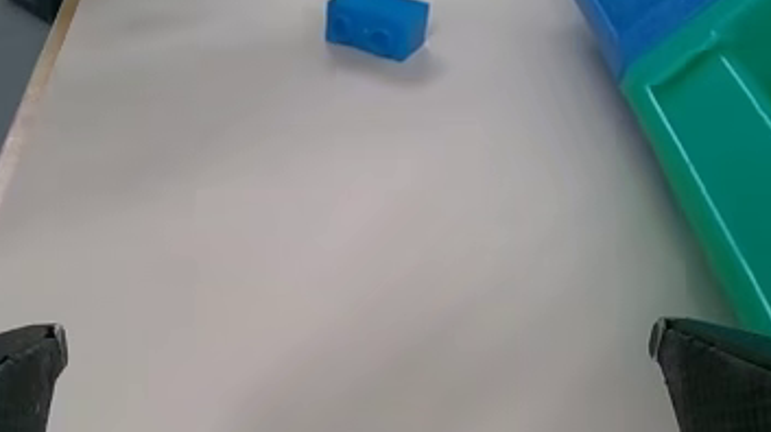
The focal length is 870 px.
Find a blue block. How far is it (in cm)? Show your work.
Location: (378, 20)
Opposite edges: (325, 6), (428, 37)
Span in pixels = sqrt((428 - 325)**2 + (37 - 6)**2) = 108 px
True span ~ 3.7 cm
Depth = focal length * true span / span in pixels = 870 * 3.7 / 108 = 29.8 cm
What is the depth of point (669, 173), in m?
0.210
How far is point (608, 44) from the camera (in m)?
0.253
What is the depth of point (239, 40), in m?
0.298
